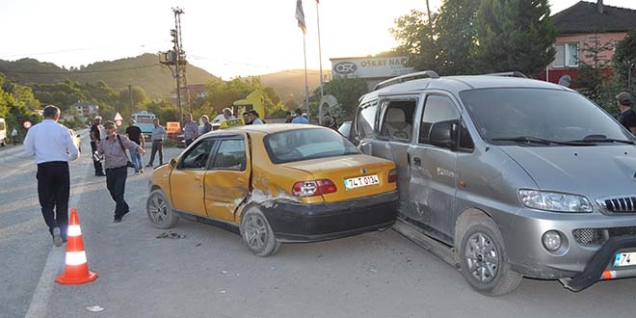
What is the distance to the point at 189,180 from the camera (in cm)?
682

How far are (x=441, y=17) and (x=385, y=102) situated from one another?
85.2 ft

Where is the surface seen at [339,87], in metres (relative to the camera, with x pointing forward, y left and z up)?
(36.69, -1.58, 5.25)

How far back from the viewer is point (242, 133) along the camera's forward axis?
6.25m

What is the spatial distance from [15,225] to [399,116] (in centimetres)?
630

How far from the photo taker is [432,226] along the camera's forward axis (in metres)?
5.30

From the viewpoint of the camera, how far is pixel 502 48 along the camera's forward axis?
2214 centimetres

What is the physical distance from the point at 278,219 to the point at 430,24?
28.5 m

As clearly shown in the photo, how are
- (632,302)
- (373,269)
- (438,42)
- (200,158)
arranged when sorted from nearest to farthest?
(632,302)
(373,269)
(200,158)
(438,42)

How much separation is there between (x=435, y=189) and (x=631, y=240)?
6.26 ft

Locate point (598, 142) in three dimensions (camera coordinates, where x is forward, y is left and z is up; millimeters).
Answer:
(4551, -2547, 153)

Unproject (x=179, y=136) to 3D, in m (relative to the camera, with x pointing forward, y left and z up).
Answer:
(29.77, 8.20, 1.34)

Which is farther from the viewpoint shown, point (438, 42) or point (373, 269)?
point (438, 42)

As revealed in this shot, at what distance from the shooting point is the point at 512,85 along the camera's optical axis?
5293 millimetres

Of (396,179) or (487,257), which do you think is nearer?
(487,257)

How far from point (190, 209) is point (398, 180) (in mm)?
2863

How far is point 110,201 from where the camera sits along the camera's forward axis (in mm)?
10031

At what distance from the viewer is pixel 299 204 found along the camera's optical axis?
208 inches

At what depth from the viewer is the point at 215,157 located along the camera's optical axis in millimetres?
6547

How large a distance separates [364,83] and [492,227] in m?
34.7

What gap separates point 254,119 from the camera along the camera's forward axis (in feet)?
38.7

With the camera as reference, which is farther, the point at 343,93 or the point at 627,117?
the point at 343,93

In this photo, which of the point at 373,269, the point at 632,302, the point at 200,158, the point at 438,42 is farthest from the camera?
the point at 438,42
